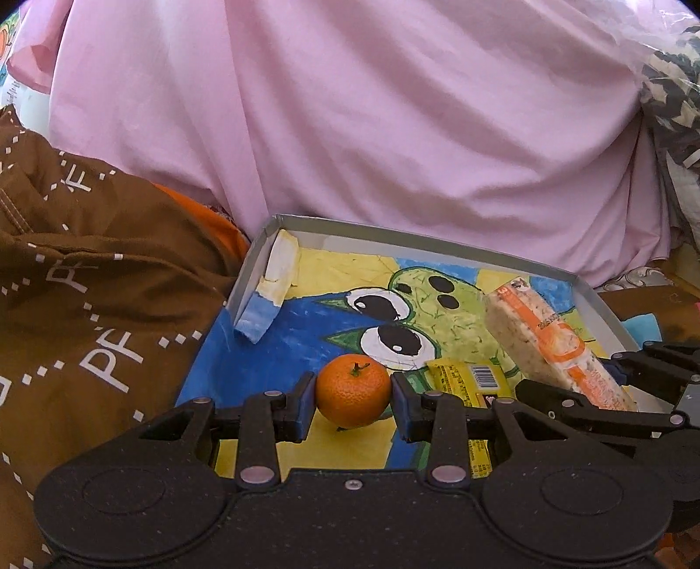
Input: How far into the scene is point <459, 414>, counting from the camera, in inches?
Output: 3.6in
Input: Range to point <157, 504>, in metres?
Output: 0.043m
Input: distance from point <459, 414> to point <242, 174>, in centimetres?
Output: 24.3cm
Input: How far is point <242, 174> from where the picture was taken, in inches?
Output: 9.7in
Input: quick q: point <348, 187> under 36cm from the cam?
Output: Yes
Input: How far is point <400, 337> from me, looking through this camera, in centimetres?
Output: 23.5cm
